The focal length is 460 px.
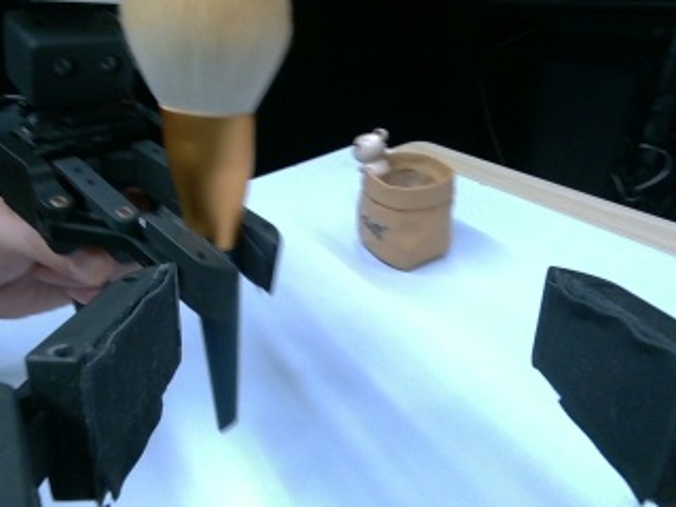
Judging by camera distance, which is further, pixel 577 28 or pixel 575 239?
pixel 577 28

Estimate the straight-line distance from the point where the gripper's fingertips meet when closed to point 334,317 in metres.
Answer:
0.239

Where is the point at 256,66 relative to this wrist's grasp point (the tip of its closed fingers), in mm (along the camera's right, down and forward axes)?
(-23, -53, 1)

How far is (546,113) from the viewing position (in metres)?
1.401

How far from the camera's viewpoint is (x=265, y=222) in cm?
17.2

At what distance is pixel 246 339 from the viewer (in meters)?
0.336

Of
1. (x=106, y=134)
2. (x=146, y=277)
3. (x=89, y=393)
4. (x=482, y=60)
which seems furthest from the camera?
(x=482, y=60)

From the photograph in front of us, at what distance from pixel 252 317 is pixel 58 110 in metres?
0.206

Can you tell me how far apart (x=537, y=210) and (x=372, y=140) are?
193 millimetres

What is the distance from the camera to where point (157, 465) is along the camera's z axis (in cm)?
25.3

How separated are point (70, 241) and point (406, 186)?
0.304 meters

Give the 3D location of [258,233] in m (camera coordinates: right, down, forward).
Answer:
(-0.029, -0.007, 0.167)

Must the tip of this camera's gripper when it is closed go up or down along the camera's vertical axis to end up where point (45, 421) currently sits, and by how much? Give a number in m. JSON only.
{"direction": "down", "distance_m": 0.017}

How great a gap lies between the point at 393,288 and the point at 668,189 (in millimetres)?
1514

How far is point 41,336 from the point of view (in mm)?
354

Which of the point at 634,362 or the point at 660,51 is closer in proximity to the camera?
the point at 634,362

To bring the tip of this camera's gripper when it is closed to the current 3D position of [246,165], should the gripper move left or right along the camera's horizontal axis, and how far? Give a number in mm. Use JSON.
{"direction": "left", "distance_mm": 33}

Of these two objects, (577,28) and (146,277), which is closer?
(146,277)

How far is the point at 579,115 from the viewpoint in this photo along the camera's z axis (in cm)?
134.3

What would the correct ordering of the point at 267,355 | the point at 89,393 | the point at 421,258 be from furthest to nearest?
the point at 421,258, the point at 267,355, the point at 89,393

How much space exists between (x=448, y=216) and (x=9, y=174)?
30.6 centimetres

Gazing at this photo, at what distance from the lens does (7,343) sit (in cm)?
35.0

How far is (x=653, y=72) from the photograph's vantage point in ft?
4.732

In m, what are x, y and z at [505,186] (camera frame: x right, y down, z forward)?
(0.199, -0.079, 0.558)

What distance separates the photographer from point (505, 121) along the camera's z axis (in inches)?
57.47

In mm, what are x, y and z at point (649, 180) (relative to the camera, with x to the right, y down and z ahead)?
(957, -225, 1462)

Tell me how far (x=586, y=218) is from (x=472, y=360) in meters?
0.270
